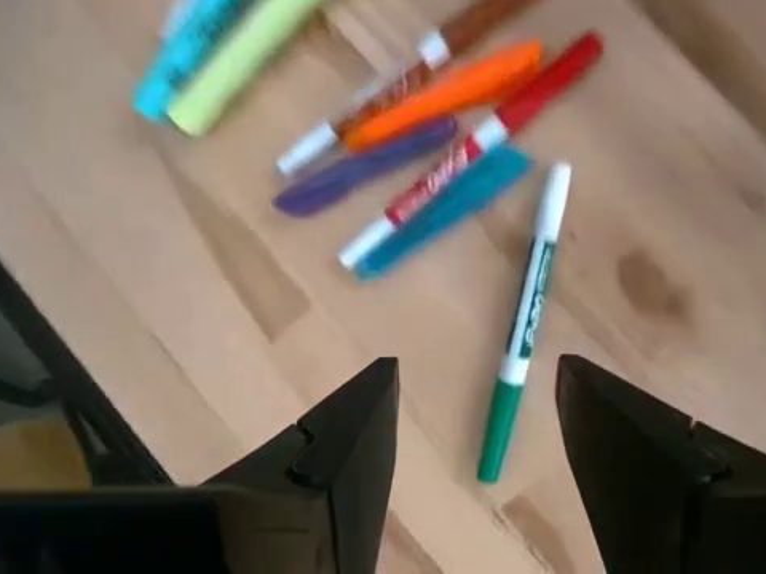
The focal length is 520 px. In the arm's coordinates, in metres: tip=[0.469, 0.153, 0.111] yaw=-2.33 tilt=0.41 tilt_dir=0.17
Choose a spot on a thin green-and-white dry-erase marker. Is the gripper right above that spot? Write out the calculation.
Thin green-and-white dry-erase marker: at (514, 365)
Spot straight below the gripper: (542, 306)
Gap right in the image ≈ -0.010 m
Gap up in the image ≈ -0.026 m
Image right, in the arm's axes = (cos(yaw), sin(yaw)) = (cos(-2.33), sin(-2.33)) = (-0.688, -0.725)
Image up, in the arm's axes = (-sin(yaw), cos(yaw)) = (0.725, -0.688)
Move = gap right * image right + gap up * image up = -0.010 * (-0.688, -0.725) + (-0.026) * (0.725, -0.688) = (-0.012, 0.025) m
New position = tip + move = (0.469, 0.153) + (-0.012, 0.025) = (0.457, 0.178) m
Length of the move = sqrt((-0.012)^2 + 0.025^2) = 0.028 m
Lined up (within 0.02 m)? 0.028 >= 0.02, so no
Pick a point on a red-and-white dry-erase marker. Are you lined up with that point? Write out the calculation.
Red-and-white dry-erase marker: at (517, 110)
Spot straight below the gripper: (542, 306)
Gap right in the image ≈ -0.011 m
Gap up in the image ≈ 0.076 m
Image right, in the arm's axes = (cos(yaw), sin(yaw)) = (cos(-2.33), sin(-2.33)) = (-0.688, -0.725)
Image up, in the arm's axes = (-sin(yaw), cos(yaw)) = (0.725, -0.688)
Move = gap right * image right + gap up * image up = -0.011 * (-0.688, -0.725) + 0.076 * (0.725, -0.688) = (0.063, -0.044) m
New position = tip + move = (0.469, 0.153) + (0.063, -0.044) = (0.532, 0.109) m
Length of the move = sqrt(0.063^2 + (-0.044)^2) = 0.077 m
Lined up (within 0.02 m)? 0.077 >= 0.02, so no
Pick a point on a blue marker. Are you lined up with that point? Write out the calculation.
Blue marker: at (198, 40)
Spot straight below the gripper: (542, 306)
Gap right in the image ≈ -0.148 m
Gap up in the image ≈ 0.111 m
Image right, in the arm's axes = (cos(yaw), sin(yaw)) = (cos(-2.33), sin(-2.33)) = (-0.688, -0.725)
Image up, in the arm's axes = (-sin(yaw), cos(yaw)) = (0.725, -0.688)
Move = gap right * image right + gap up * image up = -0.148 * (-0.688, -0.725) + 0.111 * (0.725, -0.688) = (0.182, 0.031) m
New position = tip + move = (0.469, 0.153) + (0.182, 0.031) = (0.651, 0.184) m
Length of the move = sqrt(0.182^2 + 0.031^2) = 0.185 m
Lined up (within 0.02 m)? 0.185 >= 0.02, so no
